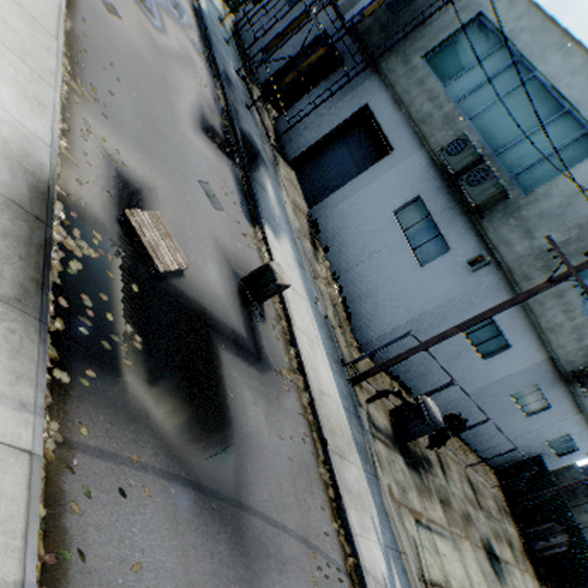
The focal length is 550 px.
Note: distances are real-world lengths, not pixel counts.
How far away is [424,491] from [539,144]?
37.2 ft

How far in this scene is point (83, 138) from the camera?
10.4 m

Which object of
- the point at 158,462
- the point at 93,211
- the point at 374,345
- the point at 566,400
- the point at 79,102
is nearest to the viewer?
the point at 158,462

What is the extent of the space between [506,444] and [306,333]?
1739 cm

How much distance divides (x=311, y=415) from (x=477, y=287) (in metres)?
7.92

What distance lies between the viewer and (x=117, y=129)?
39.7 ft

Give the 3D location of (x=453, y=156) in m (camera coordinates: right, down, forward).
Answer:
(4.97, -4.29, 19.87)

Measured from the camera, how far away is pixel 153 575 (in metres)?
5.97

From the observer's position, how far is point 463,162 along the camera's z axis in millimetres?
19543

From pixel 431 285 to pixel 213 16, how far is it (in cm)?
1914

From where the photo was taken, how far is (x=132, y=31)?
16906 mm

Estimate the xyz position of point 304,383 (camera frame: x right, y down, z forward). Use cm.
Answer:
(19, 223, 1349)

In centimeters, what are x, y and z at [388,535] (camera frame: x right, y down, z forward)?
(214, 563, 1260)

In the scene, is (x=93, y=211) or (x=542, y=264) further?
(x=542, y=264)

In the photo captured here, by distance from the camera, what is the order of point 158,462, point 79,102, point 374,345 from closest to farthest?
point 158,462, point 79,102, point 374,345

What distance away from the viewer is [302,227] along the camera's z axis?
21.8 meters

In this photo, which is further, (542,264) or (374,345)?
(374,345)

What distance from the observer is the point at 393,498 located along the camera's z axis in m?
14.3

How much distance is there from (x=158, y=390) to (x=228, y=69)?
2072 centimetres

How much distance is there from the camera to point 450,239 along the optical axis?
63.7ft

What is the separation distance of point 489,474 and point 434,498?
12.8 m

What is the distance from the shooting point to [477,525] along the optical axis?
20.8 meters

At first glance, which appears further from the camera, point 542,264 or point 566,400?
point 566,400
